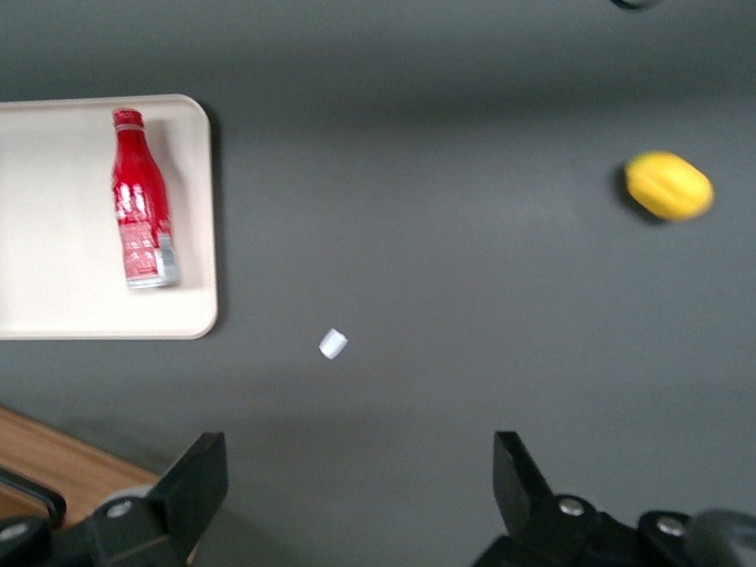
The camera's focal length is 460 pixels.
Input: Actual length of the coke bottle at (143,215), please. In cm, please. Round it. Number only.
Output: 19
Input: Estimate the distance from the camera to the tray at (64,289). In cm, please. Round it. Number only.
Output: 53
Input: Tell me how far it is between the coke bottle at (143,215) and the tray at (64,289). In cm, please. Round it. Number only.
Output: 15
